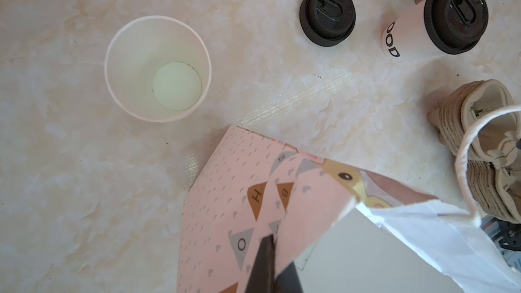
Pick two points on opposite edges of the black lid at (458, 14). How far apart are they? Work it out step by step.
True size ≈ 8.4 cm
Edges: (426, 31), (485, 2)
Size in pixels = sqrt((485 - 426)^2 + (31 - 2)^2) = 66 px
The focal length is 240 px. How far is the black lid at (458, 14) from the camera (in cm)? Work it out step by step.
Distance from the camera = focal length * true size / size in pixels = 240 * 8.4 / 66 = 30.5 cm
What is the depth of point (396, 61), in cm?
41.7
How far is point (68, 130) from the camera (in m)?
0.300
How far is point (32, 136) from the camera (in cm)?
29.1
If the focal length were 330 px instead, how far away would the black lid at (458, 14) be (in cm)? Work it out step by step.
Distance from the camera = focal length * true size / size in pixels = 330 * 8.4 / 66 = 42.0 cm
